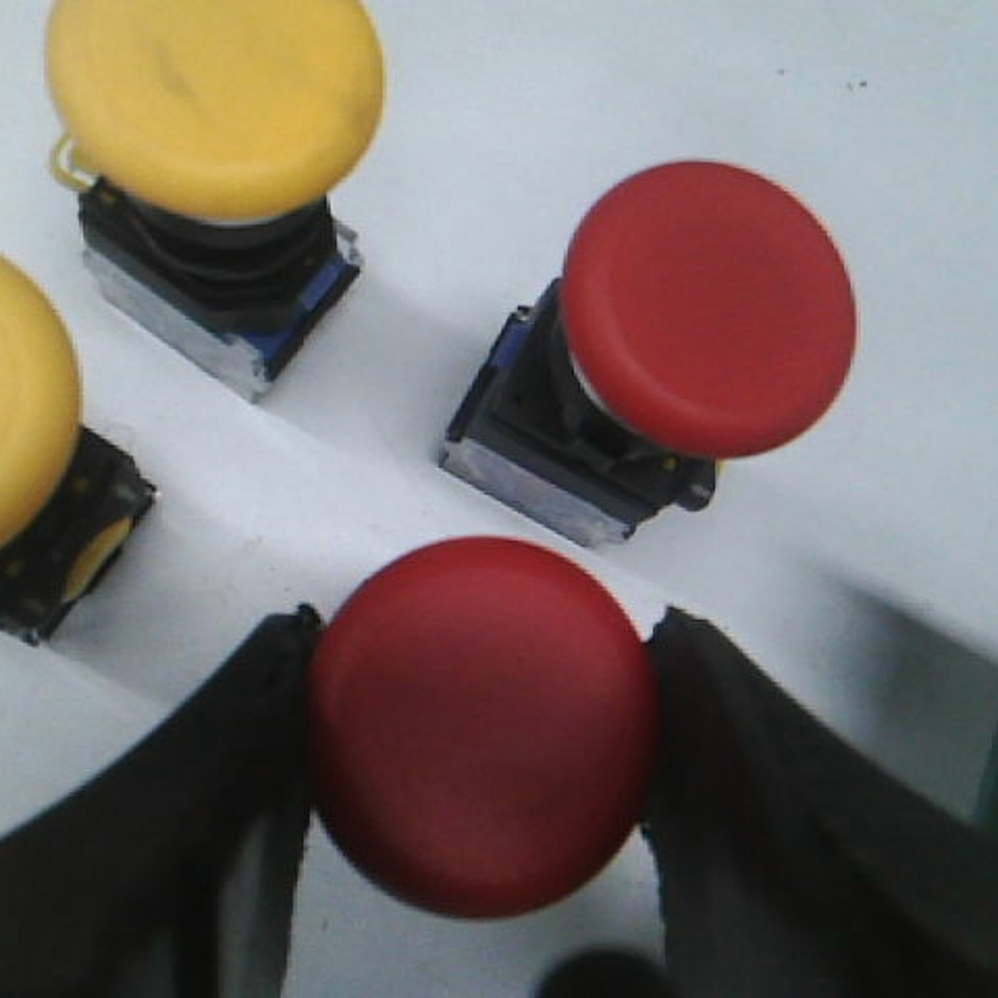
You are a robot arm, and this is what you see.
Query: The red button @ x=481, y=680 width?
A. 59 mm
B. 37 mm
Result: B
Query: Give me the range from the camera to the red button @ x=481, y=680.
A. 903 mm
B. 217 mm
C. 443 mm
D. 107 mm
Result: D
